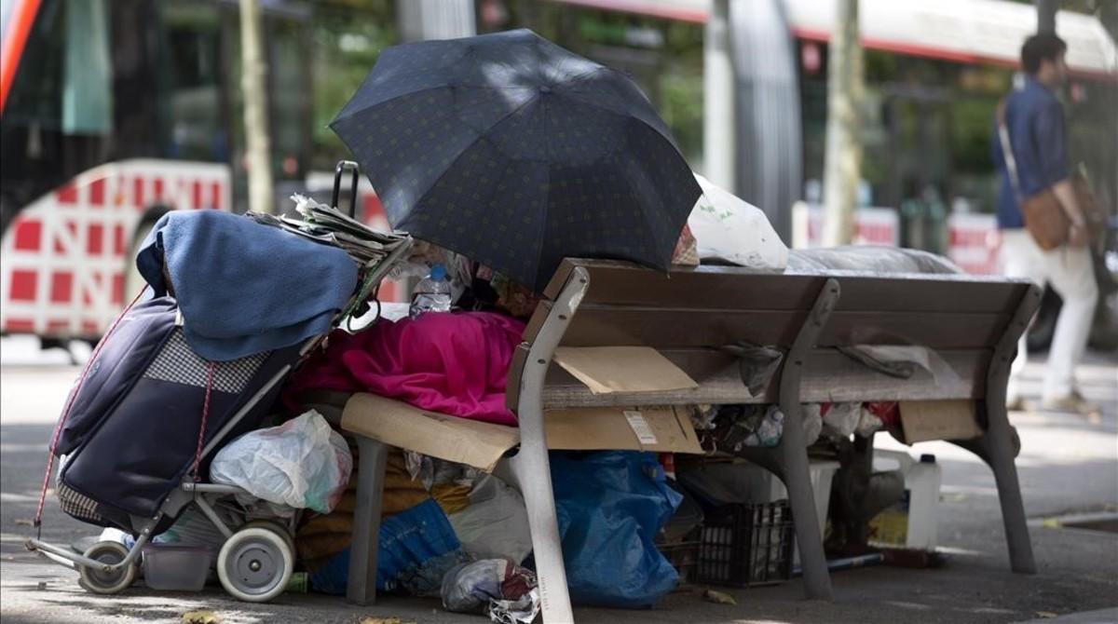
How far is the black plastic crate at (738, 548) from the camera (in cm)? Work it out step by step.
Endpoints: (697, 544), (794, 544)
True size ≈ 33.0 cm
Apparent size = 794 - 697 = 97 px
Focal length ≈ 3620 px
Depth = focal length · true size / apparent size = 3620 · 33.0 / 97 = 1231.5 cm
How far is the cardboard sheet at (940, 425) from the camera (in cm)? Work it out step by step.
Endpoints: (900, 423), (976, 416)
True size ≈ 28.2 cm
Apparent size = √((976 - 900)² + (423 - 416)²) = 76 px
Depth = focal length · true size / apparent size = 3620 · 28.2 / 76 = 1343.2 cm
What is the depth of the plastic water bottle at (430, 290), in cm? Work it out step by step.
Endpoints: (435, 264), (435, 312)
True size ≈ 14.7 cm
Apparent size = 312 - 264 = 48 px
Depth = focal length · true size / apparent size = 3620 · 14.7 / 48 = 1108.6 cm
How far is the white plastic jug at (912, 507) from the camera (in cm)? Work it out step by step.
Endpoints: (906, 452), (906, 549)
True size ≈ 36.9 cm
Apparent size = 549 - 452 = 97 px
Depth = focal length · true size / apparent size = 3620 · 36.9 / 97 = 1377.1 cm
